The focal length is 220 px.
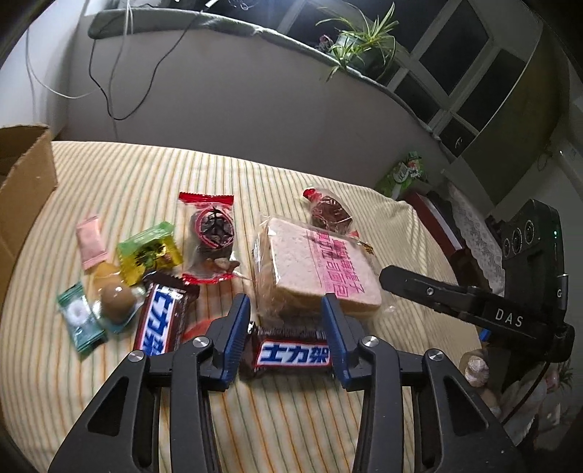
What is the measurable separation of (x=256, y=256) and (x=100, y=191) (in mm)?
167

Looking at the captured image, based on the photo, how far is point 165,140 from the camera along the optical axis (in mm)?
507

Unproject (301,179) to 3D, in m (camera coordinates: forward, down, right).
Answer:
(0.309, -0.088, 0.021)

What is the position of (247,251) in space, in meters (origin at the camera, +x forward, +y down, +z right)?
(0.196, 0.009, -0.035)

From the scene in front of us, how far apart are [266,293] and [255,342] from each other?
0.03m

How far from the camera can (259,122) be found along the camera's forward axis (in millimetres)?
560

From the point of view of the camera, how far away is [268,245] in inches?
6.58

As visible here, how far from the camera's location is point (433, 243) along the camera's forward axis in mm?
384

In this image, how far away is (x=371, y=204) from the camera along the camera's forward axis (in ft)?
1.18

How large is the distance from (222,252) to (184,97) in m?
0.50

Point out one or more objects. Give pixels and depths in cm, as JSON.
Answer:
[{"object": "chocolate bar", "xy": [293, 355], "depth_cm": 13.6}]

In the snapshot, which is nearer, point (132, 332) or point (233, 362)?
point (233, 362)

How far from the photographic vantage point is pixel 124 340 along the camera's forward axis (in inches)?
4.15

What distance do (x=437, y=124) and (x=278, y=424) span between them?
2337mm

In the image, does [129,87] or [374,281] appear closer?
[374,281]

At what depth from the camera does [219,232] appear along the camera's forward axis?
0.525 ft

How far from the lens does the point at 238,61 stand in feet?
1.31
